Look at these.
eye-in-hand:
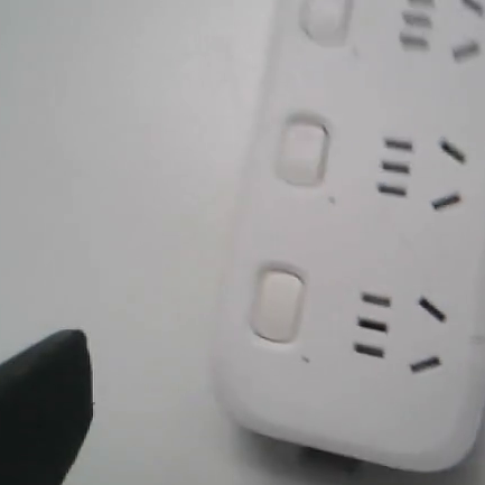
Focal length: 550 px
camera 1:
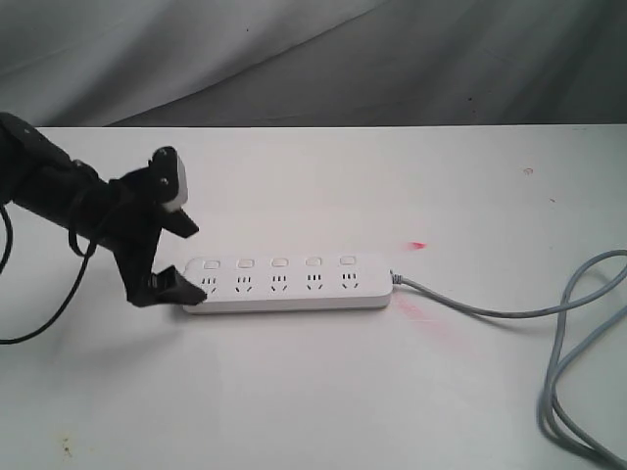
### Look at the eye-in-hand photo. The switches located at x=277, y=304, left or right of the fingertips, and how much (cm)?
Left by 0.9 centimeters

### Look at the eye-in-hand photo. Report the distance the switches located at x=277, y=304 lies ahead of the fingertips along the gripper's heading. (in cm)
About 3.2 centimeters

